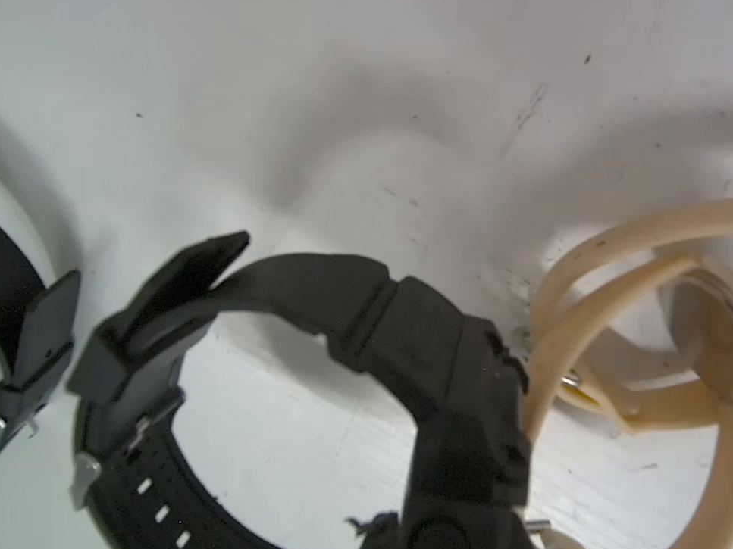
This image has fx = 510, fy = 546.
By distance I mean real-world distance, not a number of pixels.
point (546, 11) → point (587, 227) length ... 4.9 cm
point (78, 219) → point (9, 337) length ... 3.0 cm
point (678, 50) → point (60, 510) length ... 20.5 cm
sensor-to-point (60, 510) distance ... 16.9 cm
